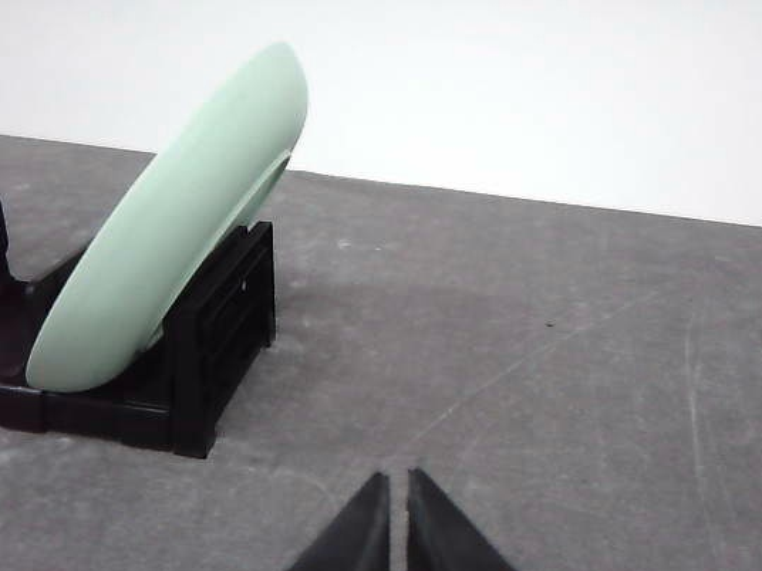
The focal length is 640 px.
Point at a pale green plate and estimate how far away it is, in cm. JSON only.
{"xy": [216, 173], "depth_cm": 23.4}
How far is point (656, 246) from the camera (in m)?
0.598
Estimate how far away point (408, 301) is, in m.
0.463
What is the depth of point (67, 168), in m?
0.646
